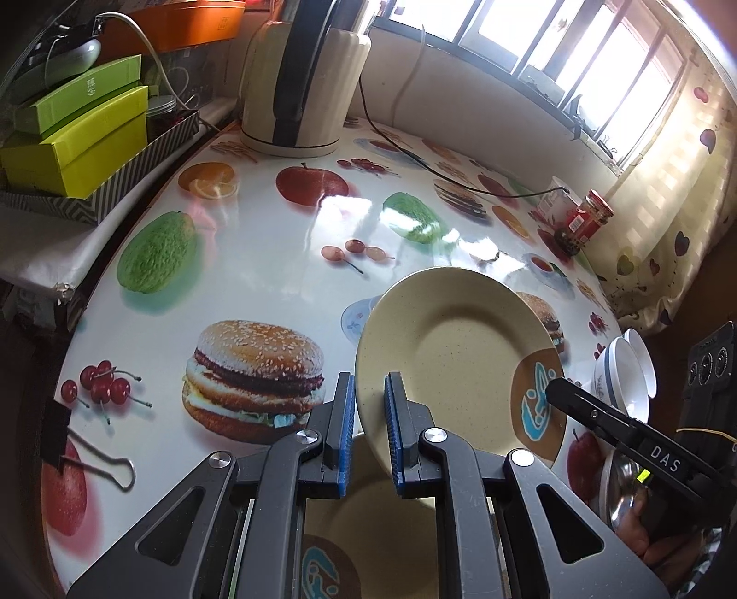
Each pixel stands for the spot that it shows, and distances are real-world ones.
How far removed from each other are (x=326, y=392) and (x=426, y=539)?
0.407ft

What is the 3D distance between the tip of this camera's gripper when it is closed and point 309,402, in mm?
62

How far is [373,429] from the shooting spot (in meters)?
0.11

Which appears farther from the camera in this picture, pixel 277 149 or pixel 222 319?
pixel 277 149

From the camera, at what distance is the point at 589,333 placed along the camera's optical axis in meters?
0.33

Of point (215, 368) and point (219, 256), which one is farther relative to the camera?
point (219, 256)

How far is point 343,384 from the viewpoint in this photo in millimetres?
110

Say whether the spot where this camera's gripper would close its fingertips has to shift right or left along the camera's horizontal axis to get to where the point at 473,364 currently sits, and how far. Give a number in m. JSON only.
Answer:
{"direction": "right", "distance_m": 0.062}

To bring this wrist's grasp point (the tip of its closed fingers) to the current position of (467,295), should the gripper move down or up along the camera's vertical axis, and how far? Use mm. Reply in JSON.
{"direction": "up", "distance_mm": 43}

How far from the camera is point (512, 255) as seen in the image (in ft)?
1.16

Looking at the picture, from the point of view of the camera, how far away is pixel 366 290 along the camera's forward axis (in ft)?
0.78

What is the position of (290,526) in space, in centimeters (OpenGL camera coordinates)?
(-1.7, -4.8, -4.7)

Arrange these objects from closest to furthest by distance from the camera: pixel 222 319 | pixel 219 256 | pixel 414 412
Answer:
pixel 414 412
pixel 222 319
pixel 219 256

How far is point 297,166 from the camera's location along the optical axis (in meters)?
0.31

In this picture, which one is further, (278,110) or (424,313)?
(278,110)

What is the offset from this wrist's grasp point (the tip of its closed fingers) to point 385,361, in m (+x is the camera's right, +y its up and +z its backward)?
(0.010, 0.010, -0.004)

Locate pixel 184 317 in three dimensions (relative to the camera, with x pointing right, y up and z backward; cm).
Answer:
(-13.0, -0.6, -17.3)

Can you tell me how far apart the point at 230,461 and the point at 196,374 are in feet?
0.39

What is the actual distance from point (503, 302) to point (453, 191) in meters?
0.29

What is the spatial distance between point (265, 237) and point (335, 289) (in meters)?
0.08

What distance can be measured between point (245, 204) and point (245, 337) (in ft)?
0.47

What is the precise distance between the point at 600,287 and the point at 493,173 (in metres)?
0.34

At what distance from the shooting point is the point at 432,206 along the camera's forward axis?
1.140ft

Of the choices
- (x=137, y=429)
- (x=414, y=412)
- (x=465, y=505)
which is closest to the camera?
(x=465, y=505)

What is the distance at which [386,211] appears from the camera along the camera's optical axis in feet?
1.00

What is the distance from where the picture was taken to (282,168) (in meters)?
0.29

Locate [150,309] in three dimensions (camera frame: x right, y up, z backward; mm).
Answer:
(-159, 0, -165)
